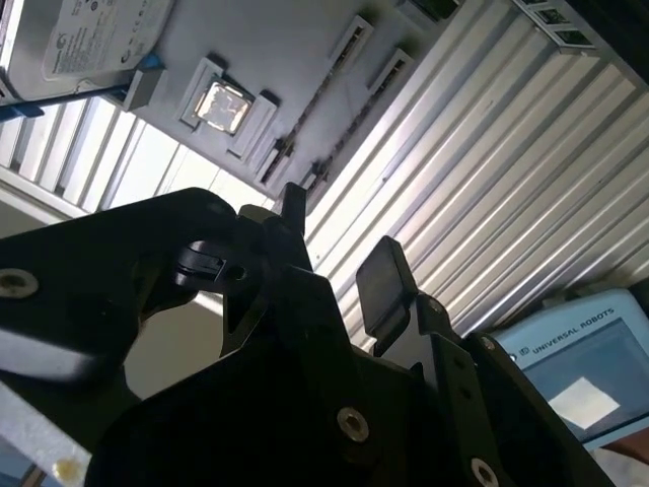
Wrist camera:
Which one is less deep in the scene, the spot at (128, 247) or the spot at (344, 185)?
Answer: spot at (128, 247)
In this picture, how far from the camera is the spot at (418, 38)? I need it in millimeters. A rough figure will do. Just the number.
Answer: 294
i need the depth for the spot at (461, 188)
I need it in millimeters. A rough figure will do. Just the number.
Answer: 354
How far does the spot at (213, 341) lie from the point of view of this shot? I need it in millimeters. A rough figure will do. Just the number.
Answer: 447
